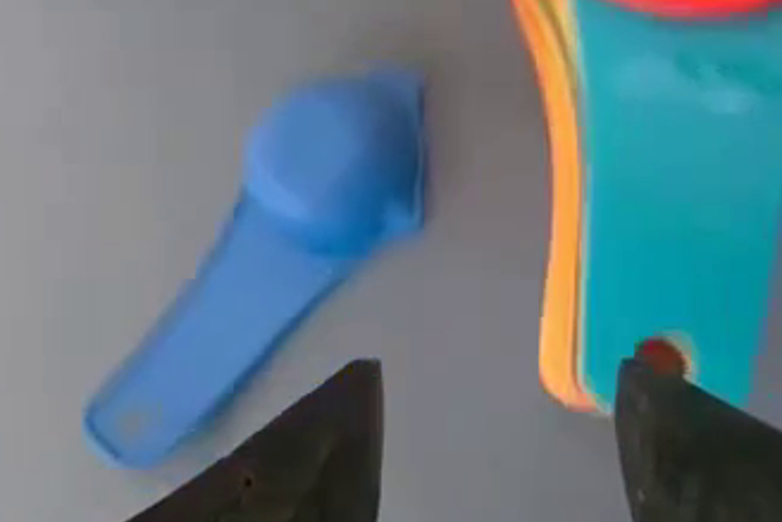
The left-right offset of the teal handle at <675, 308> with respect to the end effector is 3.4 cm to the right.
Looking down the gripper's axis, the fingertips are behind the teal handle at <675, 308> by 3.2 cm.
